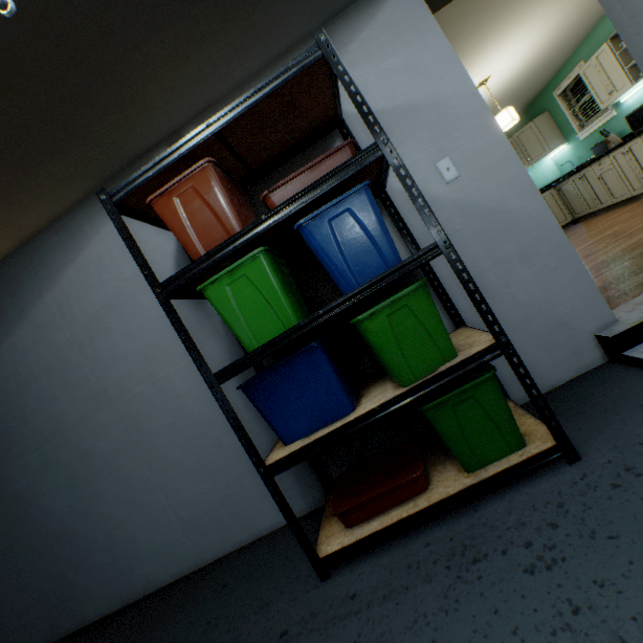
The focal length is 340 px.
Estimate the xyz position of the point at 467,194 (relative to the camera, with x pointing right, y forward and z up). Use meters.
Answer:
(0.83, 1.88, 0.72)

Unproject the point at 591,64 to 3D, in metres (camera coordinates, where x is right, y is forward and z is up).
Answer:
(3.85, 4.67, 3.67)

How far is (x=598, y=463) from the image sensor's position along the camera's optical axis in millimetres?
1248

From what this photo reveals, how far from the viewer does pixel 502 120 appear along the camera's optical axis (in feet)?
14.1

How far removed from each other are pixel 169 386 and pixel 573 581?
214cm

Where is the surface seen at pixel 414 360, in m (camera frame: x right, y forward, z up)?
(0.40, 1.42, -0.17)

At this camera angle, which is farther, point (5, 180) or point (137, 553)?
point (137, 553)

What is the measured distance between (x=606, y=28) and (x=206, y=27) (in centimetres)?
601

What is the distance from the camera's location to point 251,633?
145cm

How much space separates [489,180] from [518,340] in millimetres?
921

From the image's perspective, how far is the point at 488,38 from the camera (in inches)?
135

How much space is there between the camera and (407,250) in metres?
1.95

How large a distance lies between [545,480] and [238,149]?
2.03m

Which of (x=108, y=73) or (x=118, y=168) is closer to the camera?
(x=108, y=73)

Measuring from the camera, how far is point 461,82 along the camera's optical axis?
1844 millimetres

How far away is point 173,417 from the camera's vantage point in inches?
87.4

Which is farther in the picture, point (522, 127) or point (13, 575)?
point (522, 127)

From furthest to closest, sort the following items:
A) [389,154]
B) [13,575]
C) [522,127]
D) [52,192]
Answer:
[522,127]
[13,575]
[52,192]
[389,154]

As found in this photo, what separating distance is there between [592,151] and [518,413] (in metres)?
6.39

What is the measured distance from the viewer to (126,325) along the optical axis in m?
2.22

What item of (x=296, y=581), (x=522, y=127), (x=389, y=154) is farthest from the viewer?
(x=522, y=127)

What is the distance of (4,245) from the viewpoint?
86.9 inches

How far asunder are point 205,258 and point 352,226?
65cm
